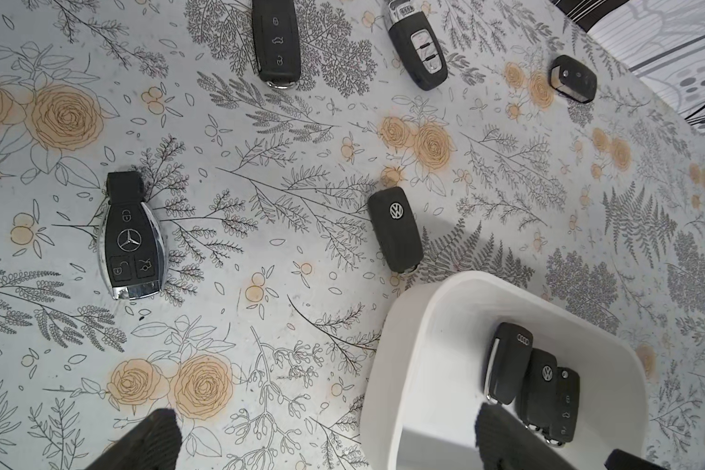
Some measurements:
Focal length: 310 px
Q1. Across and up/down, how far is the black car key at pixel (274, 21) from where the TCP is pointing?
A1. Left by 1.4 inches, up by 4.7 inches.

Q2. Estimate the left/right move needed to align the gripper with the badged fob at pixel (514, 339).
A2. Right by 6.7 inches.

Q3. fingertips to the black car key at pixel (274, 21), forward component along the gripper's axis only?
A3. 8.4 inches.

Q4. Moving forward 4 inches along where it's aimed, does the hand stay short of the badged fob at pixel (514, 339)? Return a boolean.
A4. True

